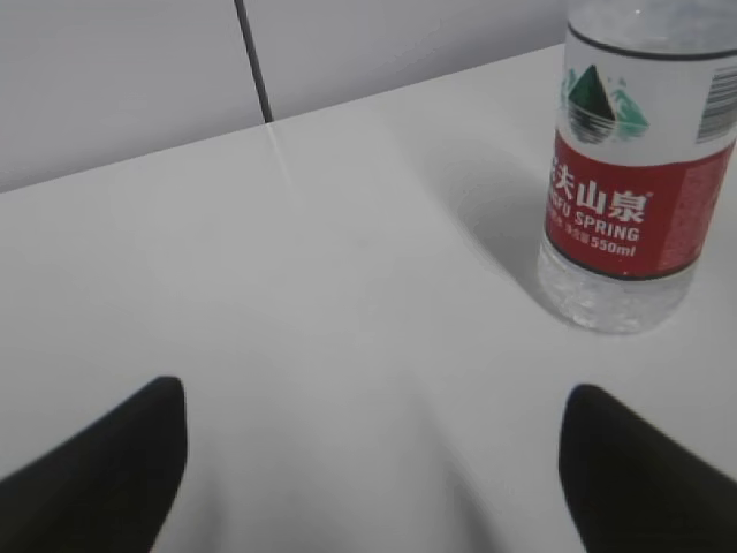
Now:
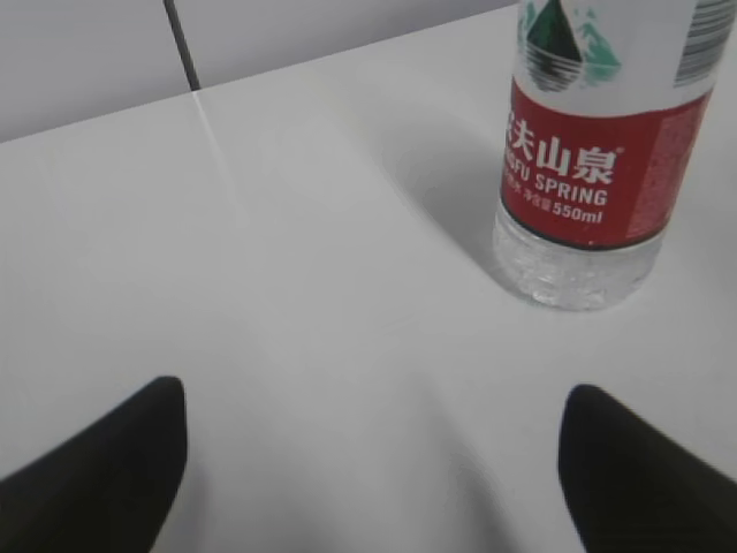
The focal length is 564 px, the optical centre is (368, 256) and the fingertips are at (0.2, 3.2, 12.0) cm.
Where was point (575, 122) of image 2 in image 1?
[609, 169]
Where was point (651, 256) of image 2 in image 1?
[683, 287]
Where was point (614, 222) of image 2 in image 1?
[646, 256]
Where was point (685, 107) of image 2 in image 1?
[708, 159]
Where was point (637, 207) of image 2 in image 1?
[667, 244]
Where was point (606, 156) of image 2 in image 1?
[637, 199]
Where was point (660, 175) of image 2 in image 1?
[687, 217]
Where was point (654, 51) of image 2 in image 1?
[678, 114]
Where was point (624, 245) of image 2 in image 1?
[656, 277]
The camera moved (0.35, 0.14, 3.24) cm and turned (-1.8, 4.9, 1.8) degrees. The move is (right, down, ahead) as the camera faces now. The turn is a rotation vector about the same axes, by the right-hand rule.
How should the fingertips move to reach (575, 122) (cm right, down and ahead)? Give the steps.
Match in image 1: (609, 169)
Lens distortion: small
Without the rotation = (609, 169) rotated by (1.8, -4.9, -1.8) degrees = (552, 147)
Parallax in y = 147 - 122 = 25 px
Pixels from centre = 147 - 256 = -109 px
Depth = (focal length × move down - pixels from centre × move ahead) / parallax = (564 × 0.14 - (-109) × 3.24) / 25 = (78.96 - (-353.16)) / 25 = 432.12 / 25 = 17.3 cm
Right of the camera = (x - centre x) × depth / focal length = (575 - 368) × 17.3 / 564 = 6.3 cm
Down from the camera = (y - centre y) × depth / focal length = (122 - 256) × 17.3 / 564 = -4.1 cm
From the fingertips = (right, down, depth) - fingertips = (6.3, -4.1, 17.3) - (0.2, 3.2, 12.0) = (6.1, -7.3, 5.3) cm
Between the fingers? no
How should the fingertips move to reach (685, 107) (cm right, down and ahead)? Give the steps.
Match in image 1: (708, 159)
Lens distortion: small
Without the rotation = (708, 159) rotated by (1.8, -4.9, -1.8) degrees = (644, 136)
Parallax in x = 644 - 685 = -41 px
Pixels from centre = 644 - 368 = 276 px
Depth = (focal length × move right - pixels from centre × move ahead) / parallax = (564 × 0.35 - 276 × 3.24) / (-41) = (197.4 - 894.24) / (-41) = -696.84 / (-41) = 17.0 cm
Right of the camera ≈ 9.4 cm
Down from the camera ≈ -4.4 cm
From the fingertips = (right, down, depth) - fingertips = (9.4, -4.4, 17.0) - (0.2, 3.2, 12.0) = (9.2, -7.6, 5.0) cm
Between the fingers? no
